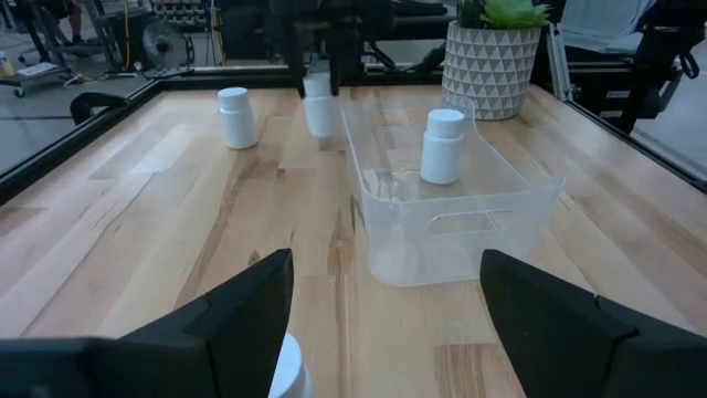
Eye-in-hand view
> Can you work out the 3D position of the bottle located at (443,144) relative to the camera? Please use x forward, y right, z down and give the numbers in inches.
(14.9, 3.6, -2.4)
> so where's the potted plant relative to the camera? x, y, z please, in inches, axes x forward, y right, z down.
(22.6, 8.8, -11.0)
